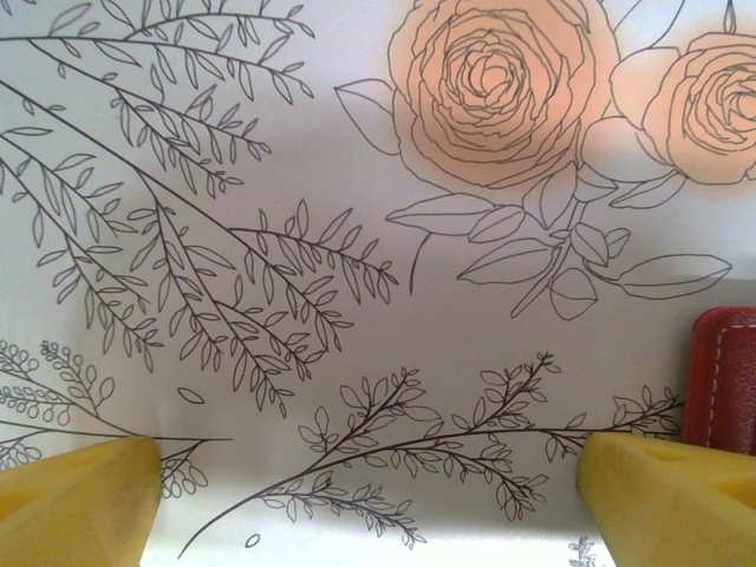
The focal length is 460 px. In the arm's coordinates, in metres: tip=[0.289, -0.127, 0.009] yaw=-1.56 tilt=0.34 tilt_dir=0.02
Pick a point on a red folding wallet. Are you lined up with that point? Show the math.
Red folding wallet: pixel (721, 396)
Where the gripper would land: (390, 452)
Error right in the picture ≈ 0.060 m
Error up in the picture ≈ 0.014 m
Picture right, in the arm's axes = (cos(yaw), sin(yaw)) = (cos(-1.56), sin(-1.56)) = (0.011, -1.000)
Picture up, in the arm's axes = (-sin(yaw), cos(yaw)) = (1.000, 0.011)
Move = error right · picture right + error up · picture up = 0.060 · (0.011, -1.000) + 0.014 · (1.000, 0.011) = (0.015, -0.060) m
Goal = tip + move = (0.289, -0.127) + (0.015, -0.060) = (0.304, -0.187) m
Length of the move = √(0.015² + (-0.060)²) = 0.062 m
Lined up (within 0.02 m)? 0.062 ≥ 0.02, so no
